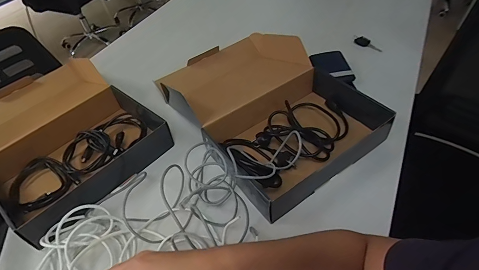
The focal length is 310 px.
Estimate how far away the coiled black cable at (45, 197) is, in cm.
67.8
